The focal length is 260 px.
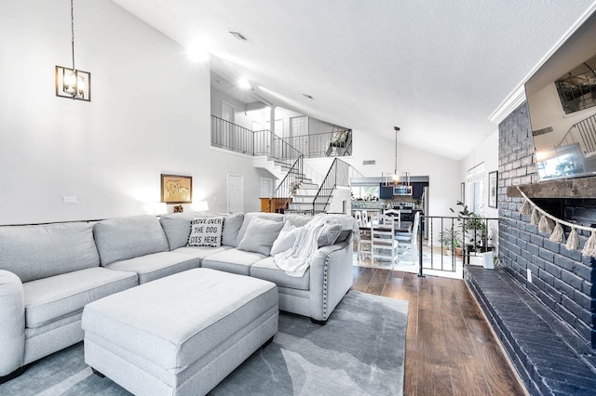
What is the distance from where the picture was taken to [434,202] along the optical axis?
26.2ft

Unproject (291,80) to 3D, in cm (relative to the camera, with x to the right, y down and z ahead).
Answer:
(-12, -207, 461)

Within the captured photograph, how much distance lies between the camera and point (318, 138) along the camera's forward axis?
395 inches

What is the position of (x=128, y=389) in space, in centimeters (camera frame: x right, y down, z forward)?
(-97, 110, 150)

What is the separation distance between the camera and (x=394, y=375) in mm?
1762

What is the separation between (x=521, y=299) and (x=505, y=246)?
1.05 metres

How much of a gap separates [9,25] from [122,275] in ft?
13.1

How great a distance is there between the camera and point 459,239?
6.14m

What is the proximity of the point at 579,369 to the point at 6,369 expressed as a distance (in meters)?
3.43

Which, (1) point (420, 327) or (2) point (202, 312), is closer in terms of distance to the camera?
(2) point (202, 312)

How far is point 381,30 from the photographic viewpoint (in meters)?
2.05

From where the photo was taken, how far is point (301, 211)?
6.63 meters

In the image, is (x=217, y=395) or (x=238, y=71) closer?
(x=217, y=395)

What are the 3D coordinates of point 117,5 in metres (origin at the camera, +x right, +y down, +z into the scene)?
(-3.27, -3.51, 4.77)

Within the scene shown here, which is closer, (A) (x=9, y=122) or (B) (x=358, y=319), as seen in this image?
(B) (x=358, y=319)

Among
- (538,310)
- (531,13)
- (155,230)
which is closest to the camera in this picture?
(531,13)

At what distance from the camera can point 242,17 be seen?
10.3 feet

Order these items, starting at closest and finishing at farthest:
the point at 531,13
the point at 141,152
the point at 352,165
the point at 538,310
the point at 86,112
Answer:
the point at 531,13 → the point at 538,310 → the point at 86,112 → the point at 141,152 → the point at 352,165

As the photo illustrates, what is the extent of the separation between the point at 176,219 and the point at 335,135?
7.17 meters

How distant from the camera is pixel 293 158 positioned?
32.2ft

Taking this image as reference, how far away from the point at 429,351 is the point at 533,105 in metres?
1.93

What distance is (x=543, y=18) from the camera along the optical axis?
1375 millimetres

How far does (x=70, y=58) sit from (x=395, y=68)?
489 cm
